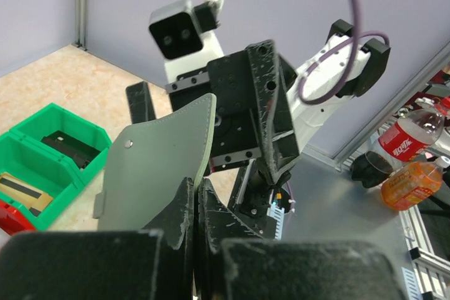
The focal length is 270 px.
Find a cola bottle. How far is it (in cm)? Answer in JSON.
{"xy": [414, 132], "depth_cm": 73.0}
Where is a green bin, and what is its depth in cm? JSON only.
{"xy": [10, 155], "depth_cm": 55.3}
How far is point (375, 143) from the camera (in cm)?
84.8
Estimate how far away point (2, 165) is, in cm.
54.5
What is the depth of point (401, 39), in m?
0.68
